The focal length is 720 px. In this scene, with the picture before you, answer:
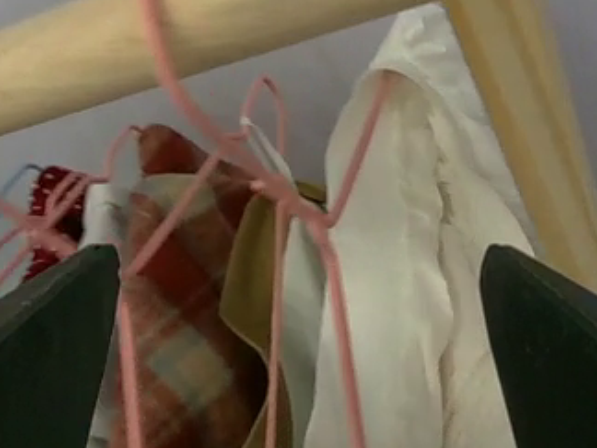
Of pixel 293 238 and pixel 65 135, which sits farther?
pixel 65 135

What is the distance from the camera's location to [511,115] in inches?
6.25

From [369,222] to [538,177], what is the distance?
0.146m

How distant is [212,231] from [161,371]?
11.4 cm

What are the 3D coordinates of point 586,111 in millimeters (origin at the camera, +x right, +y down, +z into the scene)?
(249, -97, 612)

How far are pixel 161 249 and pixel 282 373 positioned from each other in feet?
0.341

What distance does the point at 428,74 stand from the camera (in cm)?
32.3

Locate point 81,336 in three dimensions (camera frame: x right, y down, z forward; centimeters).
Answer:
(-3.7, 1.9, 12.4)

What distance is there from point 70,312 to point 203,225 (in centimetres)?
35.4

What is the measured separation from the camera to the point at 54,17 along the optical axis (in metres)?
0.179

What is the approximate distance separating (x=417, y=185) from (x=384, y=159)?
19mm

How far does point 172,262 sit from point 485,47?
12.64 inches

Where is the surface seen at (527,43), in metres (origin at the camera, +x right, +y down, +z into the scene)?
(0.047, -0.037, 0.144)

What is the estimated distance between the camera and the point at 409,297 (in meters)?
0.307

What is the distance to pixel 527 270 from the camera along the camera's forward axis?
0.403ft

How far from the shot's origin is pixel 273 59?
22.30 inches

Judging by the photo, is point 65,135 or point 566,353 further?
point 65,135

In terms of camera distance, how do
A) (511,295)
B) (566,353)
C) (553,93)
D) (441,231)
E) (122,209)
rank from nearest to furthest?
(566,353)
(511,295)
(553,93)
(441,231)
(122,209)

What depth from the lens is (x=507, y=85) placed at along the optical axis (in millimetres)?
153

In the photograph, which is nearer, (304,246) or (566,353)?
(566,353)

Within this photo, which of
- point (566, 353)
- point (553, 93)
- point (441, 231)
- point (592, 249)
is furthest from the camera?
point (441, 231)

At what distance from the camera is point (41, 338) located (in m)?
0.106

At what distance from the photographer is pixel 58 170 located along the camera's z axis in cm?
52.9
